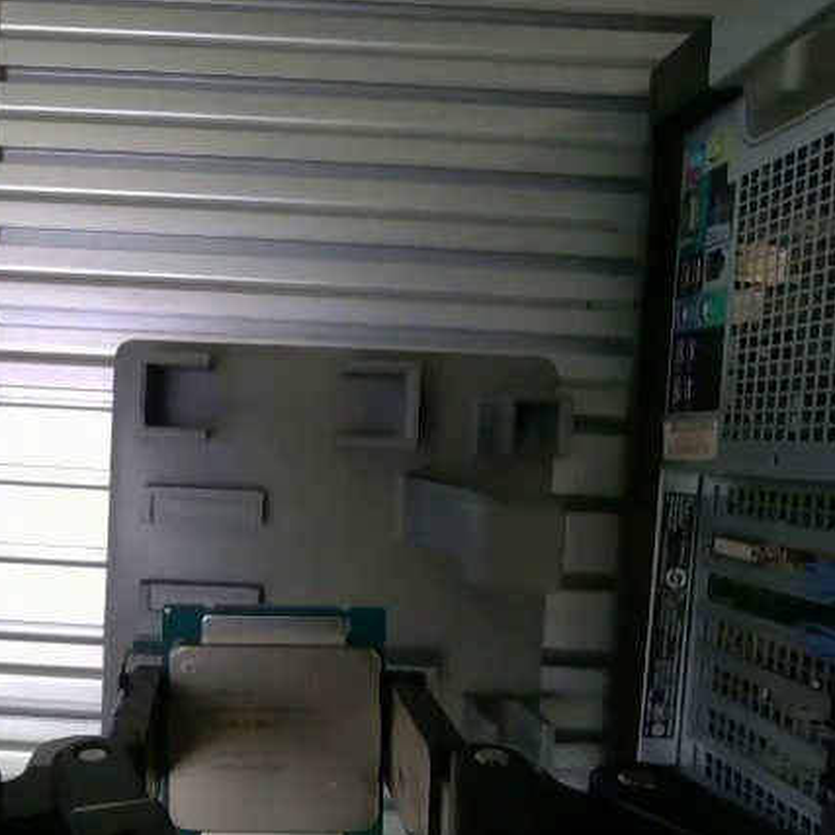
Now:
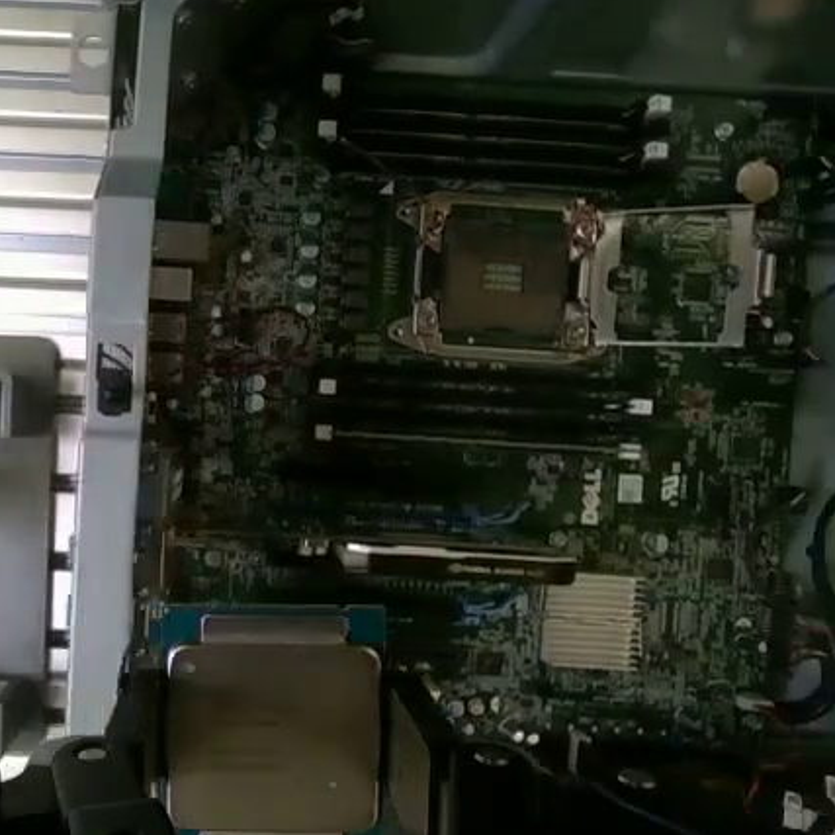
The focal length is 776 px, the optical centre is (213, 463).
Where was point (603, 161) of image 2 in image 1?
out of view
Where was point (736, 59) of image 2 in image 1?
out of view
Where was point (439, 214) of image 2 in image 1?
out of view
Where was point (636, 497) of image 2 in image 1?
out of view
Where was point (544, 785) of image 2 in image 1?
on the gripper
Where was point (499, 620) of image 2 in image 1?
out of view
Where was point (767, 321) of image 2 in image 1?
out of view
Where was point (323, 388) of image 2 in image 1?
out of view
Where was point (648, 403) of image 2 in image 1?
out of view
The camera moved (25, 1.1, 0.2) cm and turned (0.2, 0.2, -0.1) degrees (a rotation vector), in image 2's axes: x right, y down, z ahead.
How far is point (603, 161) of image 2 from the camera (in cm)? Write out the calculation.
In image 1: out of view, so can't triangulate
Depth by eye ≈ 35.3 cm
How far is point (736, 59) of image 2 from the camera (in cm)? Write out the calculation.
In image 1: out of view, so can't triangulate
Depth by eye ≈ 32.9 cm
